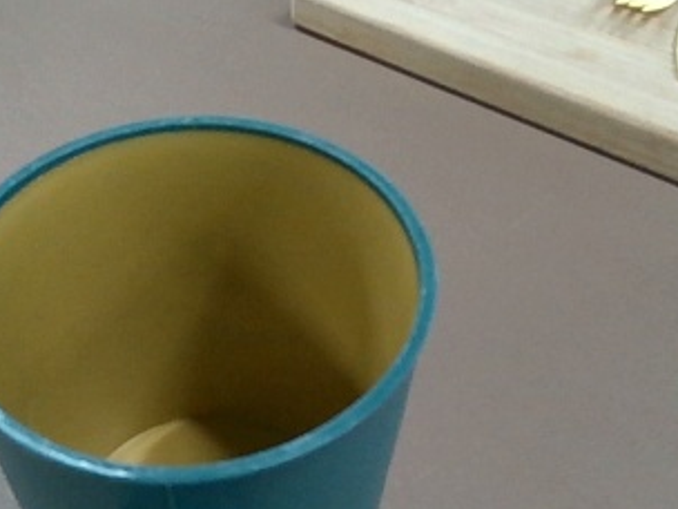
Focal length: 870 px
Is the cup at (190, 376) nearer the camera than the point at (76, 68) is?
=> Yes
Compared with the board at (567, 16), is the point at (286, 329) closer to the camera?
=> Yes
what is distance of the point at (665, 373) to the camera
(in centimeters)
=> ~25.8 cm
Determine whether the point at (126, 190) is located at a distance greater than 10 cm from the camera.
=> Yes
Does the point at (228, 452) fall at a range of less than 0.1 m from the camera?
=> No
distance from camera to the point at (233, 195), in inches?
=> ~7.2 in
